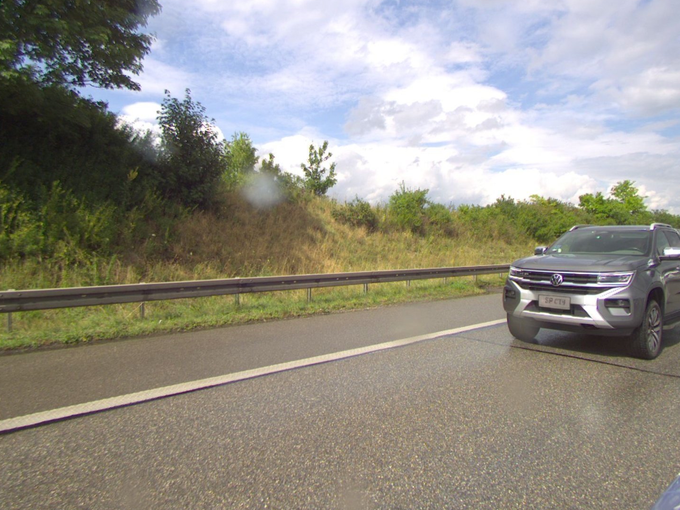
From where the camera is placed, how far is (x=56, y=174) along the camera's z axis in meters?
12.1

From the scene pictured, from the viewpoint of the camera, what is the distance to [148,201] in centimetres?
1342

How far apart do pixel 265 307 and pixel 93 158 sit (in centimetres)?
801

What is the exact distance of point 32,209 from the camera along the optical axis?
10.9m

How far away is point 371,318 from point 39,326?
20.1 ft

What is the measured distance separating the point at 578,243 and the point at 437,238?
61.1ft

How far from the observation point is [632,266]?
20.4 ft

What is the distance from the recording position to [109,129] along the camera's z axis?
14429mm

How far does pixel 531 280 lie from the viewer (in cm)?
697

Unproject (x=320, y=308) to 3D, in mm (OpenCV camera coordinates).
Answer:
(-425, 1113, 10239)

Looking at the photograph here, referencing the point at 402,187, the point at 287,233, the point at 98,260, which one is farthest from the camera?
the point at 402,187

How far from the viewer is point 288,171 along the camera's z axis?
23886 mm

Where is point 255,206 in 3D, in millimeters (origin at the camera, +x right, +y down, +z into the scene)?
(-3334, -1835, 18377)

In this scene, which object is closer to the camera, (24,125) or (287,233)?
(24,125)

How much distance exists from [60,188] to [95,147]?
8.10 feet

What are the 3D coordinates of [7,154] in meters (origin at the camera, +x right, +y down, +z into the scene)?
(-8.66, -2.51, 11.77)

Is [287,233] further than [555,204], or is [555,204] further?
[555,204]

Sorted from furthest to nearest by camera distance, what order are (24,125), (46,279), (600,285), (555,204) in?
1. (555,204)
2. (24,125)
3. (46,279)
4. (600,285)

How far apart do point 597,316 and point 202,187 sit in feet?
38.6

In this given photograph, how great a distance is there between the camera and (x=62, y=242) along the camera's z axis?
10364 millimetres

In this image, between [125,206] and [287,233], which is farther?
[287,233]

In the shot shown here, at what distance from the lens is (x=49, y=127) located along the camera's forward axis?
1290 cm

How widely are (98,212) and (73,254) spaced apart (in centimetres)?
155
